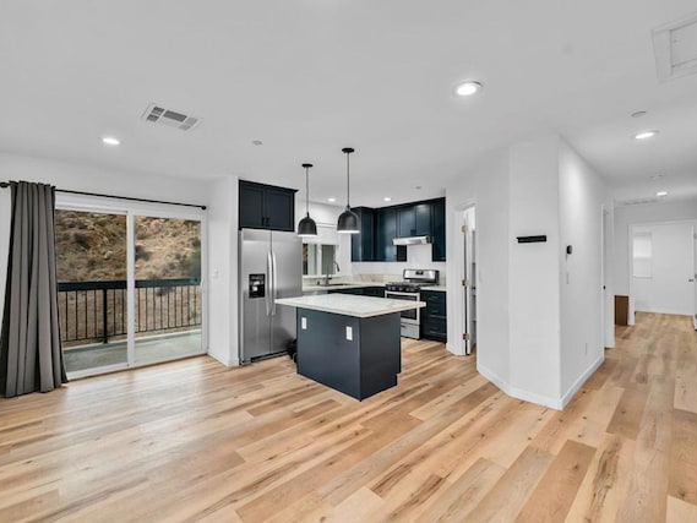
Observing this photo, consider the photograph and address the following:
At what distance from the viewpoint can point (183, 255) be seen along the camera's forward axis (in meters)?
5.10

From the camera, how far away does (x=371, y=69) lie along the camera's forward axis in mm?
2082

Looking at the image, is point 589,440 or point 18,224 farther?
point 18,224

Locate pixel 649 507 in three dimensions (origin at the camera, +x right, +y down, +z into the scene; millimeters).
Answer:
(1664, 1358, 1852)

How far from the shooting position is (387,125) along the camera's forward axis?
115 inches

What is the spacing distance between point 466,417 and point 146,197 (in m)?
4.57

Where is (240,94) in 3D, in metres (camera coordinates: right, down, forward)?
(-0.74, -1.15, 2.43)

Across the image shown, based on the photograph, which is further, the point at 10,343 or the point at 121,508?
the point at 10,343

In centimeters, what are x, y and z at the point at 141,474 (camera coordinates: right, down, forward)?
(-134, 139, 231)

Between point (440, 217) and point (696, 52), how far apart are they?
4.22m

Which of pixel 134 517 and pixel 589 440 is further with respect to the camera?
pixel 589 440

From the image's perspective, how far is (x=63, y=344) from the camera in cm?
447

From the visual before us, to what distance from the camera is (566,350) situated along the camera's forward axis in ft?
10.7

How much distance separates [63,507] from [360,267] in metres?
5.95

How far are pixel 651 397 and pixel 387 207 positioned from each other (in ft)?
16.2

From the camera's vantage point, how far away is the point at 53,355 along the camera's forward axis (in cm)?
389

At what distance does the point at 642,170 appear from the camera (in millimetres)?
4313

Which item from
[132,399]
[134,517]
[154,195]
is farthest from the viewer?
[154,195]

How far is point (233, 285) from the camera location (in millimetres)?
4704

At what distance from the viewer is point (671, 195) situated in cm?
593

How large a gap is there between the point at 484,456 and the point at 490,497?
0.44 m

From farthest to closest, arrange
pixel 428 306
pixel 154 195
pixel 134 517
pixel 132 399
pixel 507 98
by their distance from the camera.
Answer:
pixel 428 306 > pixel 154 195 > pixel 132 399 > pixel 507 98 > pixel 134 517

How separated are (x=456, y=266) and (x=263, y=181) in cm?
299
